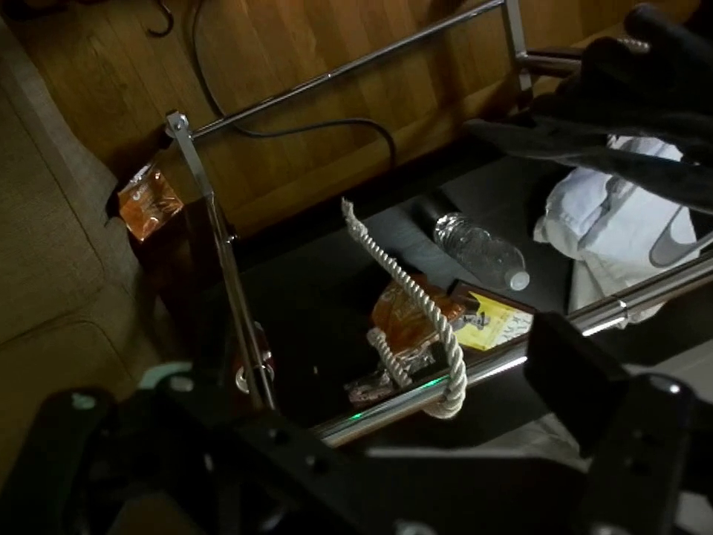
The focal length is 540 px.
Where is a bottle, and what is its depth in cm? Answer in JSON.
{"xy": [482, 251], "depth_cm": 74.7}
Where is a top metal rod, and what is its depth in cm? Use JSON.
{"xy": [448, 23], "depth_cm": 109.9}
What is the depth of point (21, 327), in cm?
77.2
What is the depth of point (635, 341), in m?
1.023
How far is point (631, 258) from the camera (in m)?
0.834
